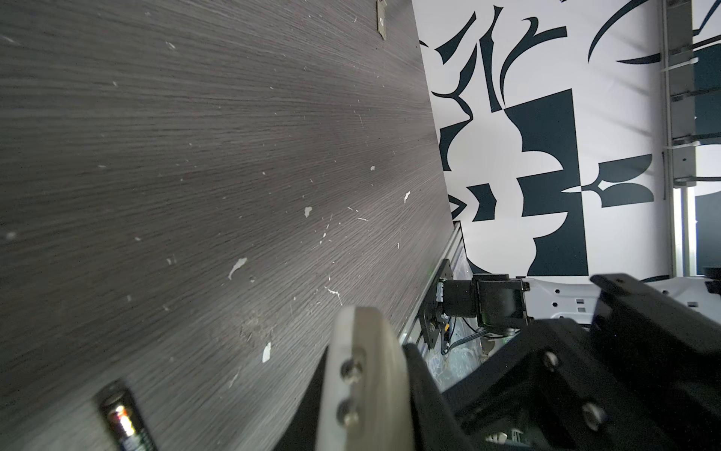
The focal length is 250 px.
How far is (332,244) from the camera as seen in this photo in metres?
0.248

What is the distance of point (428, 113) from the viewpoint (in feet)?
1.981

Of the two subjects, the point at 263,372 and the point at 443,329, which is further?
the point at 443,329

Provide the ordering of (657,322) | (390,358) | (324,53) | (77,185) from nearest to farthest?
1. (390,358)
2. (657,322)
3. (77,185)
4. (324,53)

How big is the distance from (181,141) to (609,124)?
0.751 m

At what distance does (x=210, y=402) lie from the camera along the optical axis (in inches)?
5.59

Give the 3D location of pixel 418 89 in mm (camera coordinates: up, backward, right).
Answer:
(260, -559, 108)

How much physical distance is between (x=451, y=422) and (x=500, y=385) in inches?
2.22

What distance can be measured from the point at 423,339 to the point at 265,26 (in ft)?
1.393

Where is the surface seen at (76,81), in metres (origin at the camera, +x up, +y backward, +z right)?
(0.055, -0.111, -0.130)

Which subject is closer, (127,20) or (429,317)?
(127,20)

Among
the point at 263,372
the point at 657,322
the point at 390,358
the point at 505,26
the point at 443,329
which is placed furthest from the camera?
the point at 505,26

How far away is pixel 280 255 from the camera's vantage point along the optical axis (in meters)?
0.194

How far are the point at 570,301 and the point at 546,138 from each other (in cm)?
39.6

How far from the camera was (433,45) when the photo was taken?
0.654 meters

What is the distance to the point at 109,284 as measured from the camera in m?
0.113

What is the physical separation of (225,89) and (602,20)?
0.717 m

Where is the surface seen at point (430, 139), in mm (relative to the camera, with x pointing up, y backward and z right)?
(166, -594, 142)

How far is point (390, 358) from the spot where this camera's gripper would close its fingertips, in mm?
36

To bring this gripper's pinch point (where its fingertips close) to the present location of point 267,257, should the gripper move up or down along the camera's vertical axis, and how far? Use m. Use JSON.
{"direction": "up", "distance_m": 0.022}

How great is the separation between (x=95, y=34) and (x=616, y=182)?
2.653 feet

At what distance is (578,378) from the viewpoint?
9.5 cm

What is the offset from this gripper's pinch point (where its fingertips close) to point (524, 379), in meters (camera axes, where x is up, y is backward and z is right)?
(-0.017, -0.017, 0.069)

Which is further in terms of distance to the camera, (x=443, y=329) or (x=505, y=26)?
(x=505, y=26)

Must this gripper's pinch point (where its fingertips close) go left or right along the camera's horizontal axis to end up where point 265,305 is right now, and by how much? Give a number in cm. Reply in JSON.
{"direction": "left", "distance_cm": 7.3}

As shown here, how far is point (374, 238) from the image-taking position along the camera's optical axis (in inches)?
12.56

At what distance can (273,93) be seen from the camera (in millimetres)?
206
